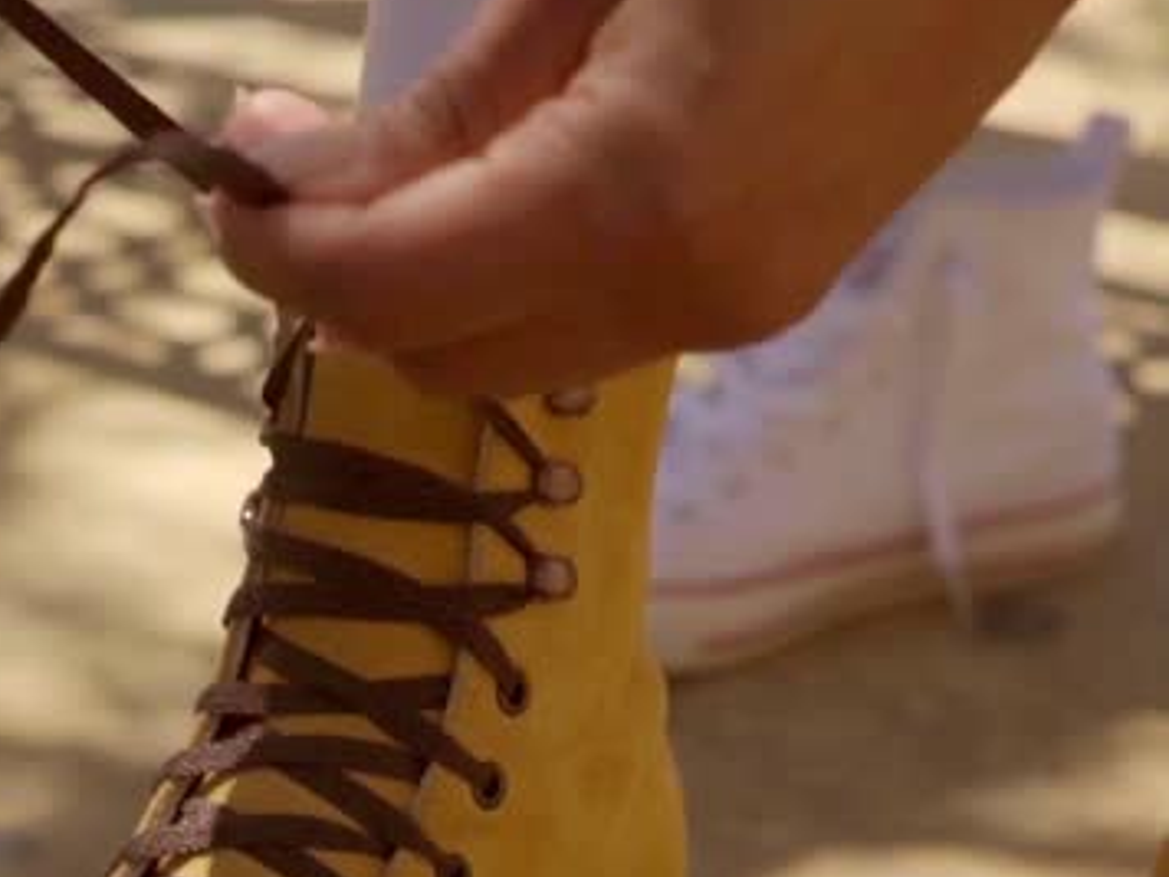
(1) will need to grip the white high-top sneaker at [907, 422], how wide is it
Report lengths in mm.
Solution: 98 mm
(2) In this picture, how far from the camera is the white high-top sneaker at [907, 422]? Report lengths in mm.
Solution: 1708 mm
